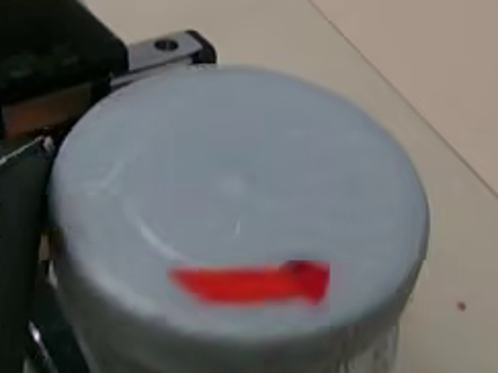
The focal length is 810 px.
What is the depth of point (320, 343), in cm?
8.2
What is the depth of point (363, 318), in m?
0.08
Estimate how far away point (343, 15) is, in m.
0.49
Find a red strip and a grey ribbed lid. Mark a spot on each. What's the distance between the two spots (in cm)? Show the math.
Red strip: at (298, 279), depth ≈ 8.6 cm
Grey ribbed lid: at (212, 167), depth ≈ 9.8 cm
Gap across the image ≈ 1.5 cm
Depth gap = 9.8 - 8.6 = 1.2 cm
Total distance = sqrt(gap across the image^2 + depth gap^2) = sqrt(1.5^2 + 1.2^2) = 1.9 cm
